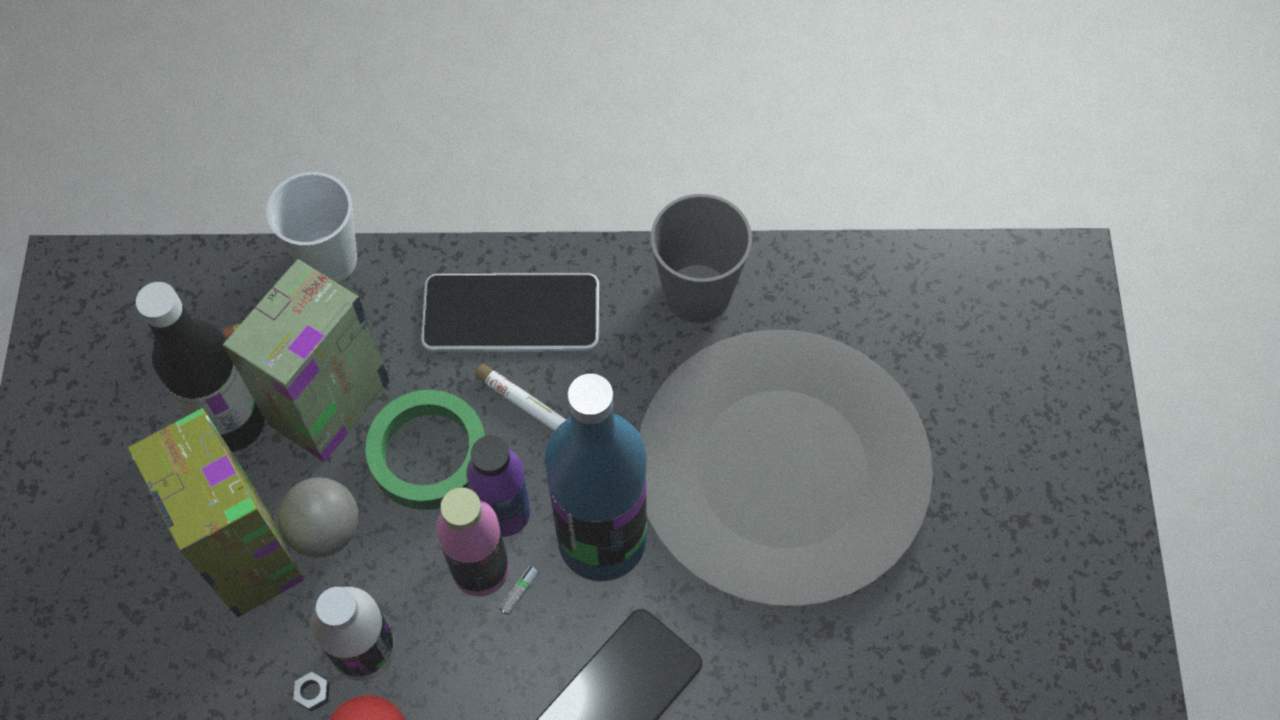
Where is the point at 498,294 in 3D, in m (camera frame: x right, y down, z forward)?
(-0.130, -0.060, 1.400)

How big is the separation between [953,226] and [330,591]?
4.156 feet

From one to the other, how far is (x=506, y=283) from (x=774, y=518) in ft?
1.081

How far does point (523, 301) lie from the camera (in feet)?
4.582

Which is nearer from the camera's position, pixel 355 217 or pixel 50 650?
pixel 50 650

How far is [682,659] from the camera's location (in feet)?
4.109

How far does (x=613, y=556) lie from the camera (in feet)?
4.052

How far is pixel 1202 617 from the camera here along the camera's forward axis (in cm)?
191.6

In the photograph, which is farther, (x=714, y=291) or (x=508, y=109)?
(x=508, y=109)

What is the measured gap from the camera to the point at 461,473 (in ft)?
4.288

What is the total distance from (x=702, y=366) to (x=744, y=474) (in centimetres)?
10.5

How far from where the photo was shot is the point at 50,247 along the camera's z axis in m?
1.433

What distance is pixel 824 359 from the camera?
4.475ft

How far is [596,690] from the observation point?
1.242 meters

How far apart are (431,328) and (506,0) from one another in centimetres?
108.8

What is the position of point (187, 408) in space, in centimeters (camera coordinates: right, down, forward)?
(-37.4, 4.0, 126.1)
